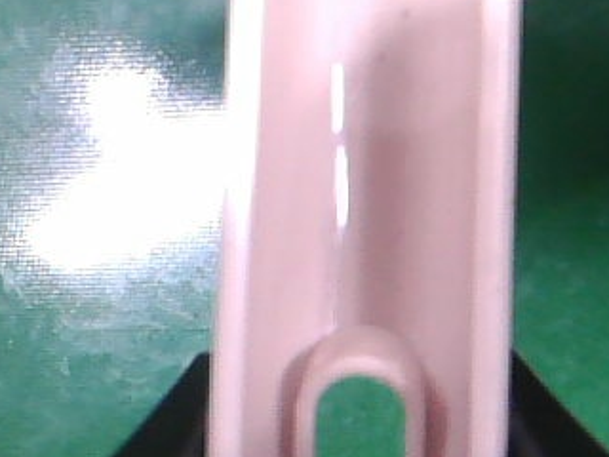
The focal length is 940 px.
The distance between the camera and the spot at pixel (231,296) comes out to 0.103 m.
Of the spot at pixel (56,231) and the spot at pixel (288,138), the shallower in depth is the spot at pixel (288,138).
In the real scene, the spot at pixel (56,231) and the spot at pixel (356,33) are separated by 0.110 m, point to point.
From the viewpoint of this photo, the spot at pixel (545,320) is 0.201 m away.
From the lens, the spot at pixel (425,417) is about 0.102 m away.
